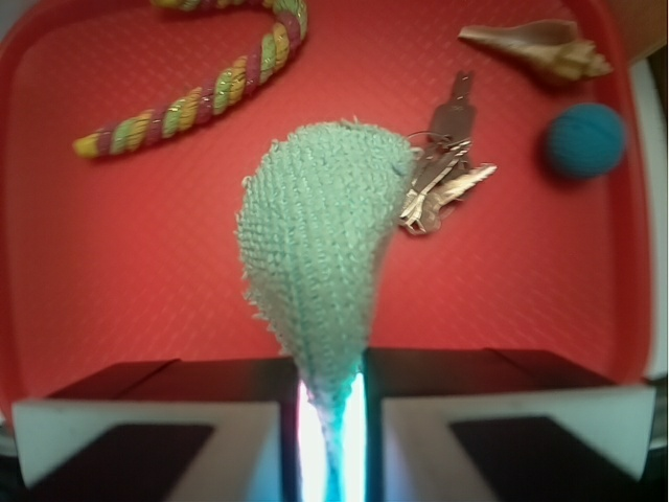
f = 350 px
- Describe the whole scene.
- A gripper holds a pale green knitted cloth above a red tray. Around the cloth are a striped cane, some keys, a spiral shell and a blue ball. The gripper's jaws are at the bottom of the view, with a bright glow between them.
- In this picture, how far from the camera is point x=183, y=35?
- 20.1 centimeters
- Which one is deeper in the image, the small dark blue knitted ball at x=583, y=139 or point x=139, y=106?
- point x=139, y=106
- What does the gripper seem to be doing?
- Picking up or holding a cloth
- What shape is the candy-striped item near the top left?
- It is a long rod that bends into a hook at one end, like a candy cane.
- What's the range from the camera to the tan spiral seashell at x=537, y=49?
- 19.0 centimeters
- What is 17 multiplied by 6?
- 102
